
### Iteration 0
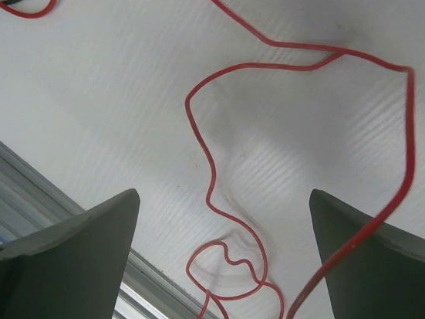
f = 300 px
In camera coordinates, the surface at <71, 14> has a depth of 200mm.
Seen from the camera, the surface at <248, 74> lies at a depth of 180mm.

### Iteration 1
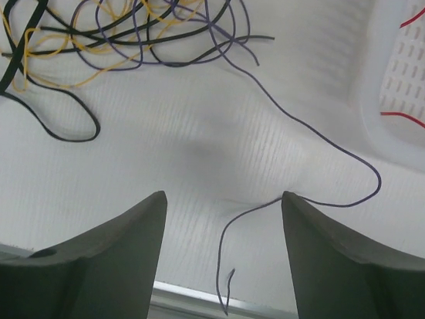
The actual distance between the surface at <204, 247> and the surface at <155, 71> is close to 173mm.
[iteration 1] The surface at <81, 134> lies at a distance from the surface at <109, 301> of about 229mm.

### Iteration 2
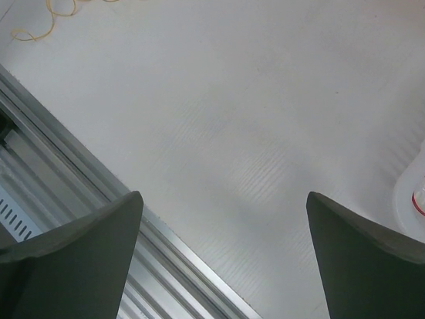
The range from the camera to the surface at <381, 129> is 334mm.
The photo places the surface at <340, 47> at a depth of 354mm.
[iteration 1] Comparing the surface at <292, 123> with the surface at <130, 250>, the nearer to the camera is the surface at <130, 250>.
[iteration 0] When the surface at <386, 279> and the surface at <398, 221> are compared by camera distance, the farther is the surface at <398, 221>.
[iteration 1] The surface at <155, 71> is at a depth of 278mm.
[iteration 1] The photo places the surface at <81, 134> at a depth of 282mm.
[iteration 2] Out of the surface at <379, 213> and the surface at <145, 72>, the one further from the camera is the surface at <145, 72>.
